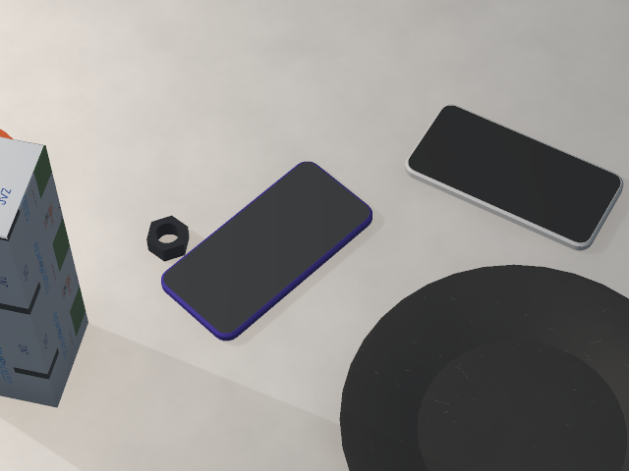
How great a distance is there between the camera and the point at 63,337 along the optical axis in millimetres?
1089

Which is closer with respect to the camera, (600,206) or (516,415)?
(516,415)

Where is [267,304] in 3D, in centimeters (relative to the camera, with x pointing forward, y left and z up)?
(113.9, 3.1, -4.6)

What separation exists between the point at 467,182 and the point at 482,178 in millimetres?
11

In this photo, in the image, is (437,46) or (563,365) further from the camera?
(437,46)

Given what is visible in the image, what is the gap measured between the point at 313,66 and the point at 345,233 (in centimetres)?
15.6

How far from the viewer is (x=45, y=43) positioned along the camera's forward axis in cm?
127.8

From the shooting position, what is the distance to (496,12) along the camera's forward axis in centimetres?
128.9

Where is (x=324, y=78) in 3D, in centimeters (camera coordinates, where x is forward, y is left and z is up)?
(125.6, -0.8, 11.5)

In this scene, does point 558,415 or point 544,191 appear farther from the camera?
point 544,191

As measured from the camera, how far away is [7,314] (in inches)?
40.01

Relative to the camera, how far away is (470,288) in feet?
3.72

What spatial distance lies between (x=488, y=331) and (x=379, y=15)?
0.29m

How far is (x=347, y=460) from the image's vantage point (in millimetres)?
1062

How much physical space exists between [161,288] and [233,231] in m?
0.06

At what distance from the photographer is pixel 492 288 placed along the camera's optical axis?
1134mm

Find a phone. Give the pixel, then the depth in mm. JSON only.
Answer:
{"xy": [515, 177], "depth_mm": 1194}

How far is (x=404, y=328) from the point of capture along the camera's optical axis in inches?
44.03
